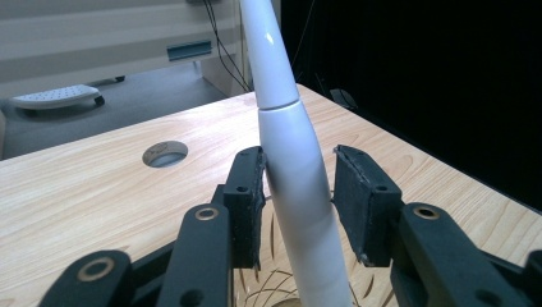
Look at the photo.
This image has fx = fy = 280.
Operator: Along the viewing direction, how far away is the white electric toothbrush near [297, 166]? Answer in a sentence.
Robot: The depth of the white electric toothbrush near [297, 166] is 9.4 centimeters.
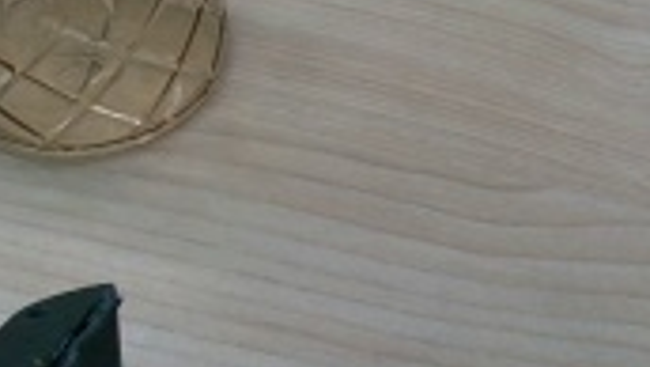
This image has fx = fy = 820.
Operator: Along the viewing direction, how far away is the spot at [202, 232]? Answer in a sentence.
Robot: The depth of the spot at [202, 232] is 18.1 centimeters.
